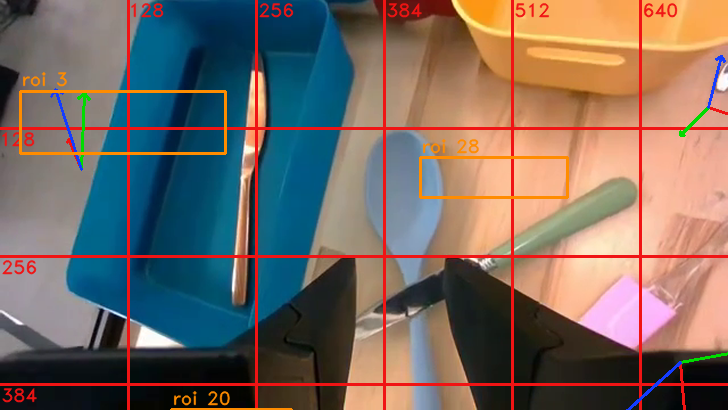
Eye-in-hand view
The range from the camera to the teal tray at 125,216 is 32.6cm.
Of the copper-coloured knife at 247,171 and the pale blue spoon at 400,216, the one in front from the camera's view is the pale blue spoon.
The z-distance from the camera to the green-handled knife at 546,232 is 23.6cm.
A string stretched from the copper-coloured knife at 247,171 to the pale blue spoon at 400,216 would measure 14.6cm.
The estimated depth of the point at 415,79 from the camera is 29.0cm.
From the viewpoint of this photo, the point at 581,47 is 18.2cm away.
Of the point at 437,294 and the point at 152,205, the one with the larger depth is the point at 152,205.
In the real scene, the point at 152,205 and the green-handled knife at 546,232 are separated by 33.9cm, point to point.
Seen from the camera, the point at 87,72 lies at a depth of 180.1cm.
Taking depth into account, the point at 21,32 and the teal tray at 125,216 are 259.3cm apart.
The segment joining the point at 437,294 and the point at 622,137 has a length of 15.6cm.
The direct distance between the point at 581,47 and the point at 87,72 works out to 228.0cm.
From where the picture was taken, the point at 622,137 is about 23.4cm away.
